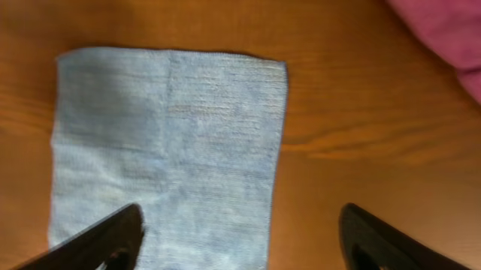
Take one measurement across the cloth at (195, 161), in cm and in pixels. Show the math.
Real span ≈ 30.4 cm
Opposite edges: (54, 153), (275, 166)
Span in pixels = √((275 - 54)² + (166 - 153)²) = 221 px
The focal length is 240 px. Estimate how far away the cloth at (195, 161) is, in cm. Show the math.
Depth = focal length · real span / span in pixels = 240 · 30.4 / 221 = 33.0 cm
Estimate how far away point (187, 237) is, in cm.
32.6
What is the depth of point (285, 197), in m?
0.32
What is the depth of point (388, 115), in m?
0.30
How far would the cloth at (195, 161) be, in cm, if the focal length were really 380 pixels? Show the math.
Depth = focal length · real span / span in pixels = 380 · 30.4 / 221 = 52.3 cm
